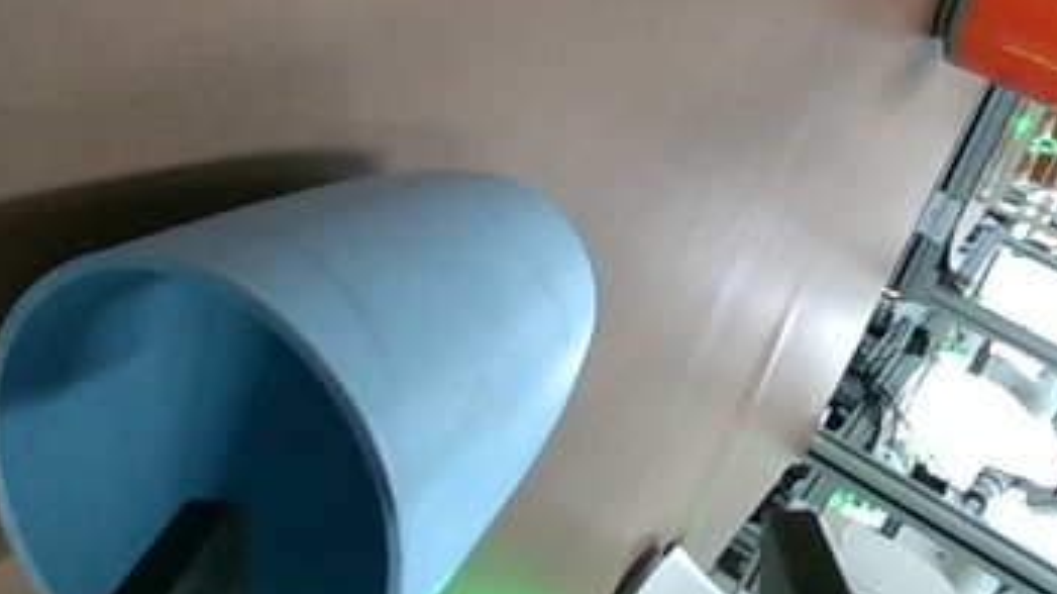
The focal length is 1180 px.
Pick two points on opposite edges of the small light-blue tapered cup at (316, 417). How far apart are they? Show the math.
True span ~ 7.7 cm
Edge pixels: (80, 258), (482, 528)
Span in the image = sqrt((482 - 80)**2 + (528 - 258)**2) = 484 px
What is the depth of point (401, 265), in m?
0.191
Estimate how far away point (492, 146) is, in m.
0.304
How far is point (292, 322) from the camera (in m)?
0.160
